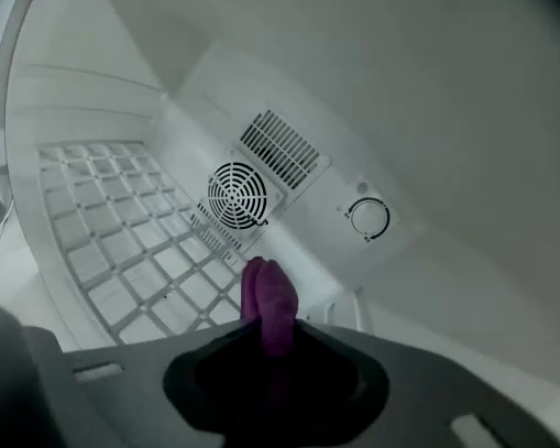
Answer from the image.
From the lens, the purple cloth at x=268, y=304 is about 3.9 inches away.
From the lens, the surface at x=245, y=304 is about 4.3 inches away.
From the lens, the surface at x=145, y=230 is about 10.2 inches away.
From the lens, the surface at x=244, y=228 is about 7.4 inches away.
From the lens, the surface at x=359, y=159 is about 5.6 inches away.
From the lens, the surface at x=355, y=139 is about 5.4 inches away.
